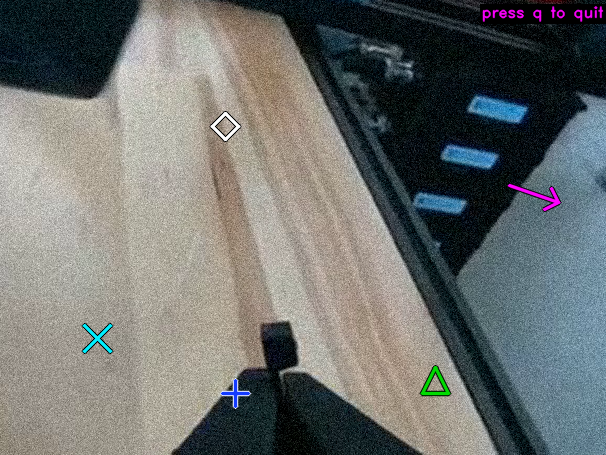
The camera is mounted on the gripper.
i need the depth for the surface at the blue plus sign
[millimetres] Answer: 94mm.
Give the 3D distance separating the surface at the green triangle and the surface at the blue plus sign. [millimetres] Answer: 143mm.
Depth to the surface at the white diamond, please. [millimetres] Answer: 304mm.
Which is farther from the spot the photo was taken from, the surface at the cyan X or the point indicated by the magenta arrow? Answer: The point indicated by the magenta arrow.
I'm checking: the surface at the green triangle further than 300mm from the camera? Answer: No.
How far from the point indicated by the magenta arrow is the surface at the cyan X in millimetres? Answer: 2297mm.
